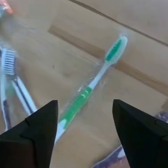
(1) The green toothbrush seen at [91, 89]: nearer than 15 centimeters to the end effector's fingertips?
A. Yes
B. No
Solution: A
